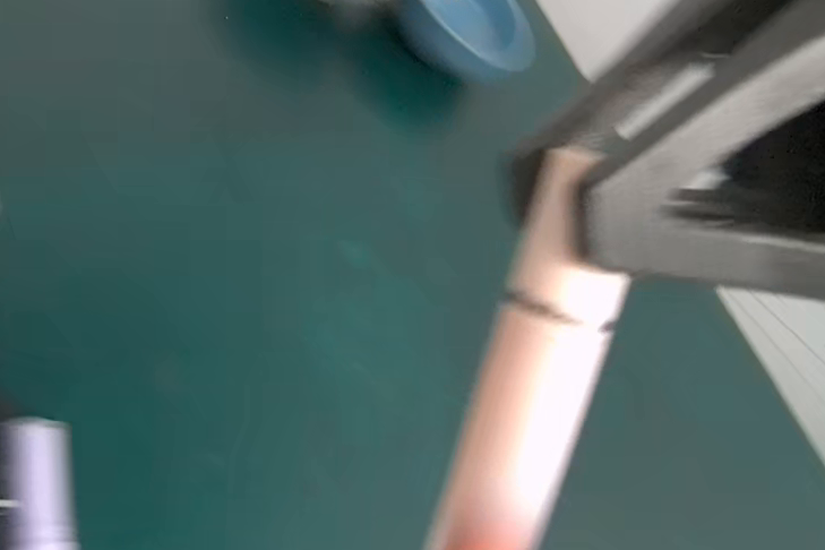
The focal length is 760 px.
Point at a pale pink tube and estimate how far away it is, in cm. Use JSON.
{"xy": [550, 341], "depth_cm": 13.4}
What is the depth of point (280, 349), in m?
0.366
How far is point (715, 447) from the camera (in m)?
0.530
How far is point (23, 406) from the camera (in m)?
0.287
